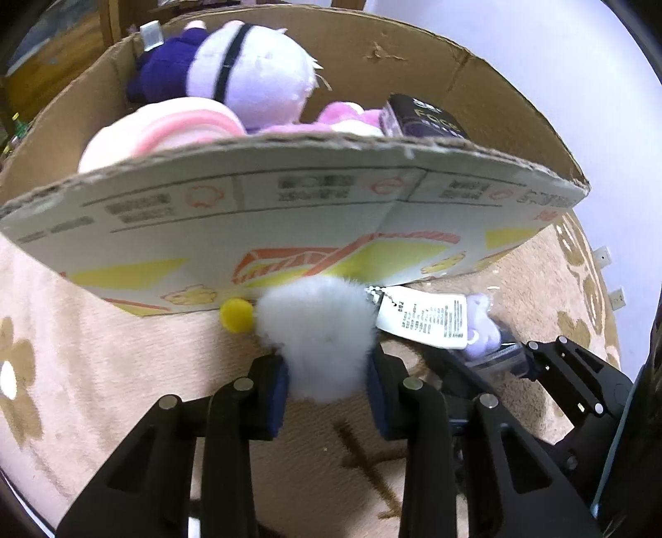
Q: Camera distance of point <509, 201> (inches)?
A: 2.6
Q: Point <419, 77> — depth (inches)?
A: 5.7
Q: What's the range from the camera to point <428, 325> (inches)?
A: 5.2
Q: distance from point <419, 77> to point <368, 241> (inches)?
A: 6.5
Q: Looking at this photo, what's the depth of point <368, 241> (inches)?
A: 3.1
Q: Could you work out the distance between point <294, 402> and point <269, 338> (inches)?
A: 1.8
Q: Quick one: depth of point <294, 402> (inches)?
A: 4.7
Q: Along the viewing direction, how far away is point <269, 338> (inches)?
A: 4.0
